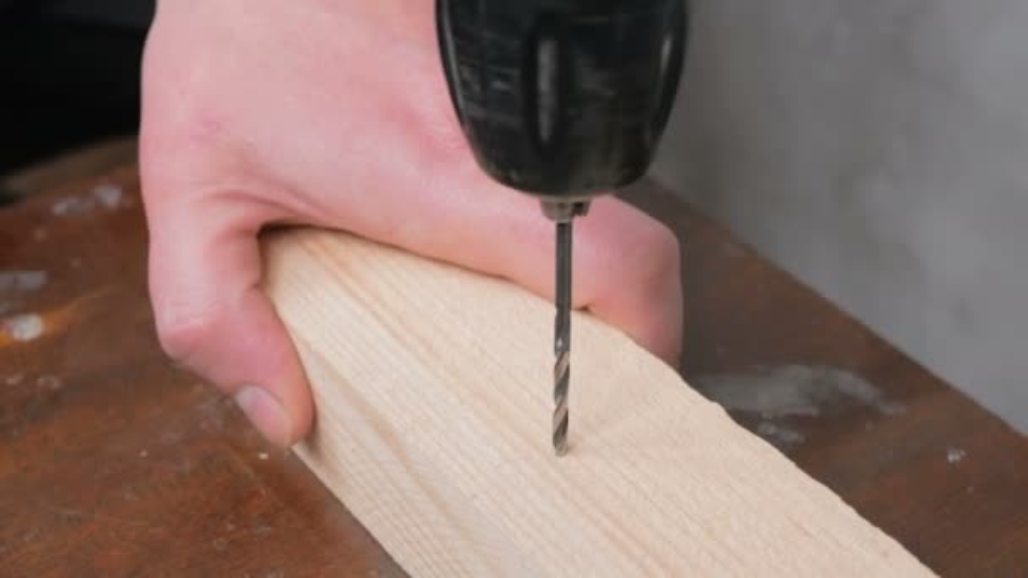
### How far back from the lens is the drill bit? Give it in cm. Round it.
42

